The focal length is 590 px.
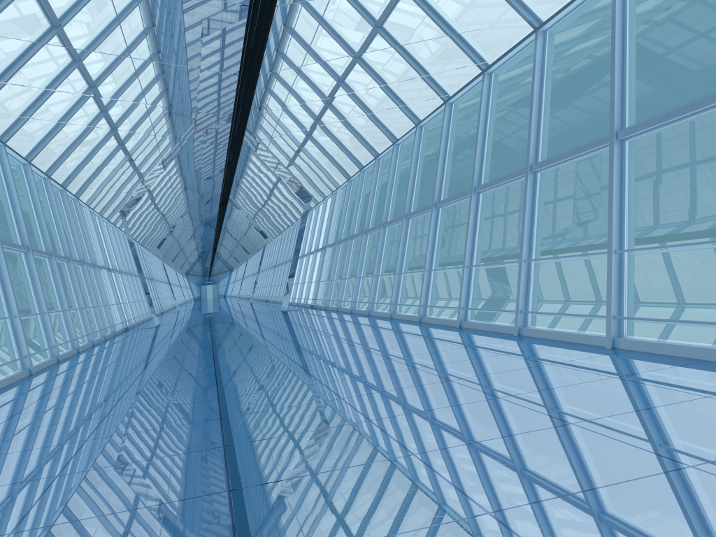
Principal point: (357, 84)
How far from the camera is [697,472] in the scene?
2616mm

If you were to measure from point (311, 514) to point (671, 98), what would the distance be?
5161 cm

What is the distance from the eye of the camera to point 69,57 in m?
7.46

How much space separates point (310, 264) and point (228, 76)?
1754 centimetres

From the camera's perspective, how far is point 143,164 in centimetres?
1356

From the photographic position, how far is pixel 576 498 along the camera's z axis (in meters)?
2.48

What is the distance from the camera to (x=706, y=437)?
3.06m

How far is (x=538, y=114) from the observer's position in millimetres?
9123

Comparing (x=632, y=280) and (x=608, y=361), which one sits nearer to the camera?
(x=608, y=361)

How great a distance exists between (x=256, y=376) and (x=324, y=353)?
1666 millimetres

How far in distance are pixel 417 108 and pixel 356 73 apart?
4.29m

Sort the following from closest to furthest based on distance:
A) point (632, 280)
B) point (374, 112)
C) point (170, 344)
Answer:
point (374, 112) → point (170, 344) → point (632, 280)

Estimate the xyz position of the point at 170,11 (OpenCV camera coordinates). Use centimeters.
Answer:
(-189, -73, 597)

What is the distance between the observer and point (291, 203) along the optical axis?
24.3 meters

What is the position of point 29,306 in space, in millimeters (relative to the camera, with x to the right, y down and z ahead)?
(-12143, 8234, 21898)

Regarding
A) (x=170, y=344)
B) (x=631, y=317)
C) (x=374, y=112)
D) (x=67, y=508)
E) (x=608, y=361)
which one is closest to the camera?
(x=67, y=508)

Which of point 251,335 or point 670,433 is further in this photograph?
point 251,335

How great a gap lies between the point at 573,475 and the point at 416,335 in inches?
269

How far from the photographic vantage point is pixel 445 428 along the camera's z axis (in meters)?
3.78

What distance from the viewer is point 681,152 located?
45.8 m

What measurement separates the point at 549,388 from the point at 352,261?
28.8 m

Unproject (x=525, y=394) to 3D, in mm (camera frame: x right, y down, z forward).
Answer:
(1268, 2347, 4481)

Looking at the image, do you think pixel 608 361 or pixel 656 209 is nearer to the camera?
pixel 608 361
